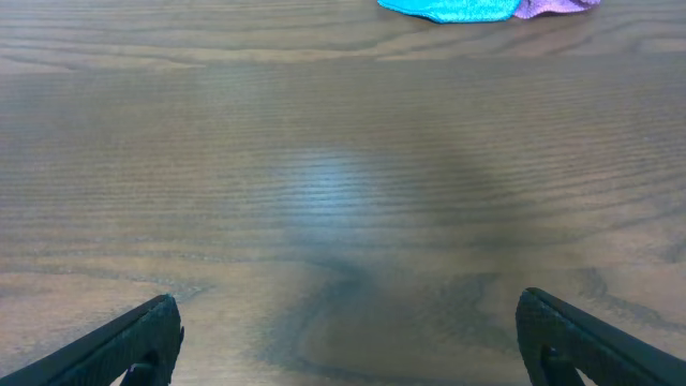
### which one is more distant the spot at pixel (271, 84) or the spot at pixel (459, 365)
the spot at pixel (271, 84)

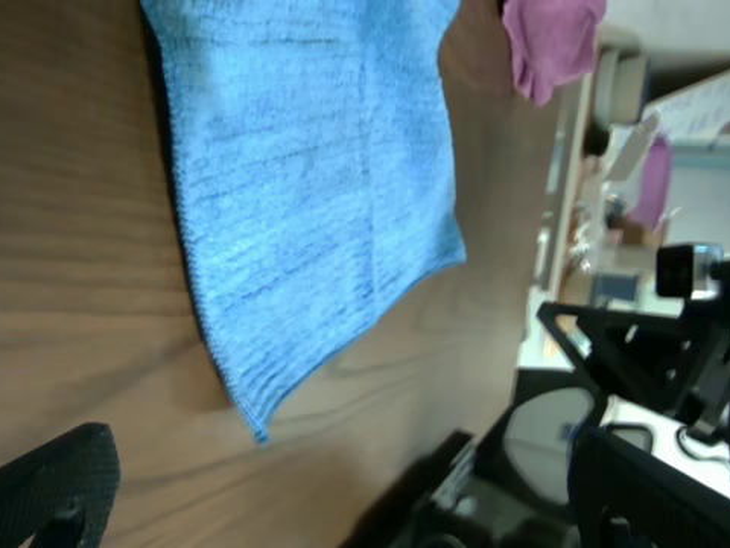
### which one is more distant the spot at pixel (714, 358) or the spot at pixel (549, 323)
the spot at pixel (549, 323)

